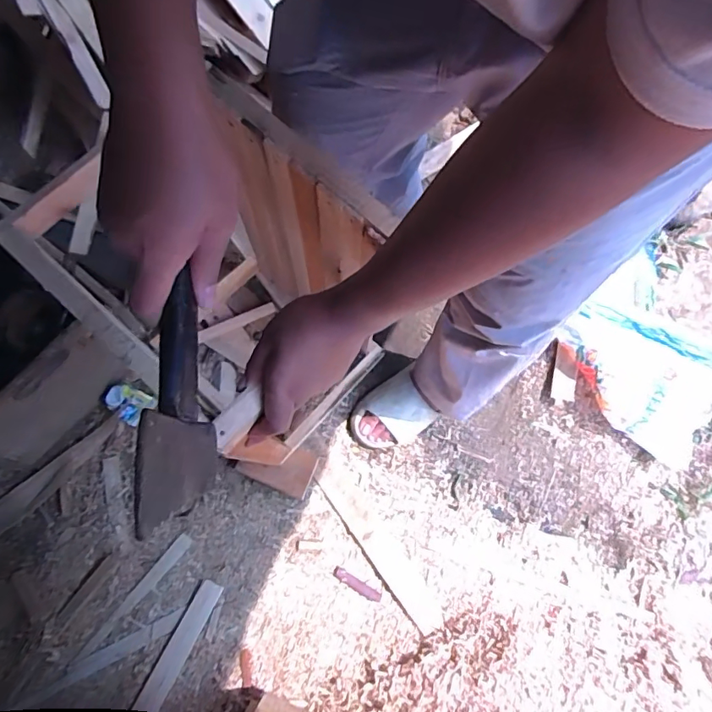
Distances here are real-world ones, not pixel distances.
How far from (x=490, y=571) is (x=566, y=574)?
0.643ft

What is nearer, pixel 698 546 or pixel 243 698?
pixel 243 698

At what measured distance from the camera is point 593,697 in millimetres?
903

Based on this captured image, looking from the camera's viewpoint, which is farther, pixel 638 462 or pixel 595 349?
pixel 638 462

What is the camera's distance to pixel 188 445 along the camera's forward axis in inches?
13.59

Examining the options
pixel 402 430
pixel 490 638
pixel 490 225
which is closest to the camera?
pixel 490 225

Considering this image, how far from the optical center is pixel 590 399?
1.18 m

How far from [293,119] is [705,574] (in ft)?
4.35

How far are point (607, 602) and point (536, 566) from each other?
0.17 metres

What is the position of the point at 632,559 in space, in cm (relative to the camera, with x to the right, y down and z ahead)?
(64.0, 47.0, 115.8)

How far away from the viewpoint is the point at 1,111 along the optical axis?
1207mm

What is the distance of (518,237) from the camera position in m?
0.32

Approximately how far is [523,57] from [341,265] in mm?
338

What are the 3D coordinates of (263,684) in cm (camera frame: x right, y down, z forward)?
(-15.2, 54.1, 82.5)

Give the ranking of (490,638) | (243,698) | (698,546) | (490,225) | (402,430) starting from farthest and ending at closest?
(698,546) > (402,430) > (490,638) > (243,698) > (490,225)

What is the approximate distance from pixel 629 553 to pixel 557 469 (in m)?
0.25

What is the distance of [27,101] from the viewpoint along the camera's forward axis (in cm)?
118.5

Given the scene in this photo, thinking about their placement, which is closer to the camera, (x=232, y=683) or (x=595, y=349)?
(x=232, y=683)

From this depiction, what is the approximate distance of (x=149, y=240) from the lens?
0.31 m

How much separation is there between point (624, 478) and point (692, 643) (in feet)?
1.18

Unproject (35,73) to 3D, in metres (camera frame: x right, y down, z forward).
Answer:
(-0.746, -0.657, 1.164)

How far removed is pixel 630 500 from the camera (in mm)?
1205

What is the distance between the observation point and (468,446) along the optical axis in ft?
3.65
